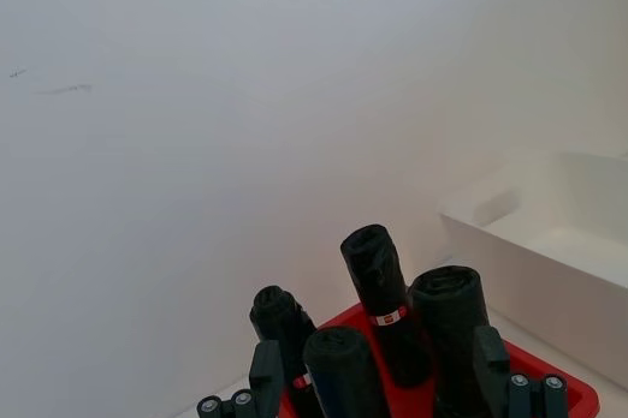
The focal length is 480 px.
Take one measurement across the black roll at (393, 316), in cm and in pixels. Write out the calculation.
Real size ≈ 15.9 cm
Edge pixels: (360, 228), (418, 383)
Size in the image = √((418 - 360)² + (383 - 228)²) = 165 px
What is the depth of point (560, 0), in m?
0.679
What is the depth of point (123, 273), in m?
0.458
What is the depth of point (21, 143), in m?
0.401
